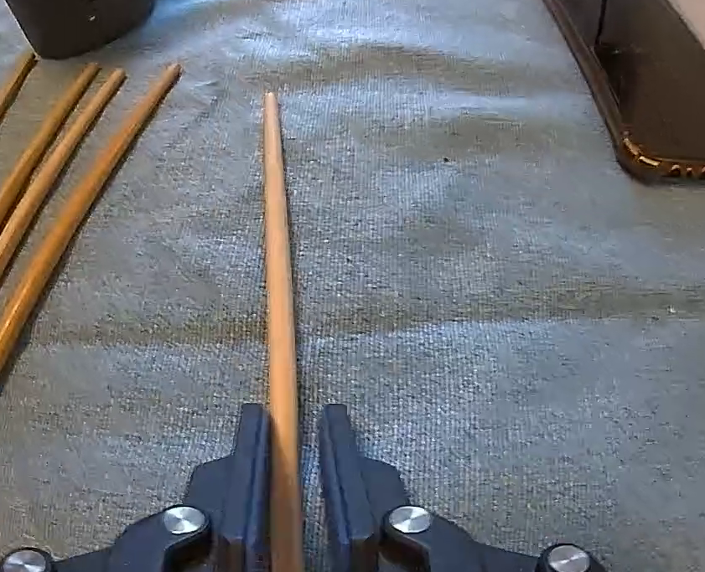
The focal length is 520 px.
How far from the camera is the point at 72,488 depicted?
0.120 m

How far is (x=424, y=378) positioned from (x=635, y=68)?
167 mm

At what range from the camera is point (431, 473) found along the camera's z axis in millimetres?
123

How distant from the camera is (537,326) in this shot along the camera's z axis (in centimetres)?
14.2

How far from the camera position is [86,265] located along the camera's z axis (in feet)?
0.504

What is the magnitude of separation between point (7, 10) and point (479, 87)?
0.294 metres

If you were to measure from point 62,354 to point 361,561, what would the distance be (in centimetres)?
11.6

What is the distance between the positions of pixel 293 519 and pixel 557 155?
5.79 inches

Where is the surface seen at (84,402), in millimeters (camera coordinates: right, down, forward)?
(-77, 34, 132)

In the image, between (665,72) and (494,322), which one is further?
(665,72)

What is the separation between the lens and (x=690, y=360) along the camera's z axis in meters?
0.134

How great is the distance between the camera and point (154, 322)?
14.4 cm

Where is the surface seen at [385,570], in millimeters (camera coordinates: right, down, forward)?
(6, 43, 70)

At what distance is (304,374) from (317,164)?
0.073m

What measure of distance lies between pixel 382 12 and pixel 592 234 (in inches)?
5.34

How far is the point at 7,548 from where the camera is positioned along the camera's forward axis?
0.110 m

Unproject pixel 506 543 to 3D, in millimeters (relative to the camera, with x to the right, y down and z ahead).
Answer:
(40, 64, 114)

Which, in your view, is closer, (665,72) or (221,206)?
(221,206)

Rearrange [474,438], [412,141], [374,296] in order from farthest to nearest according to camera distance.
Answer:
[412,141] → [374,296] → [474,438]

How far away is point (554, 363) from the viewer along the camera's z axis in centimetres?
13.6

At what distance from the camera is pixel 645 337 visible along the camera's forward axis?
0.139 m

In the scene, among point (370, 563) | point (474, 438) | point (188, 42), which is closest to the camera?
point (370, 563)
